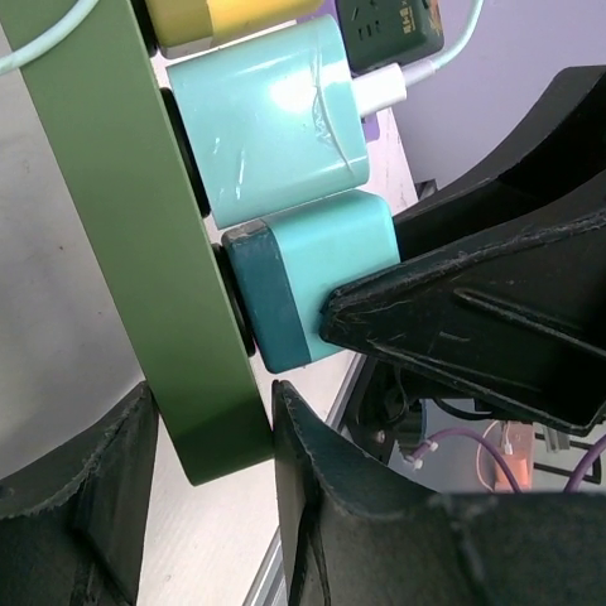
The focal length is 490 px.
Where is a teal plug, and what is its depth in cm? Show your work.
Location: (292, 255)
Edges: (244, 304), (398, 253)
Size in the image = sqrt((398 - 244)^2 + (304 - 253)^2) = 162 px
Physical size ≈ 4.3 cm
Depth = focal length * physical size / size in the image = 490 * 4.3 / 162 = 13.0 cm
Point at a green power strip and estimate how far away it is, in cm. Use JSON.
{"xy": [92, 89], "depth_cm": 10.8}
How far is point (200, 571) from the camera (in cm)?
23.0
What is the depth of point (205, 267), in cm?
12.2
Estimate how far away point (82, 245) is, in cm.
19.7
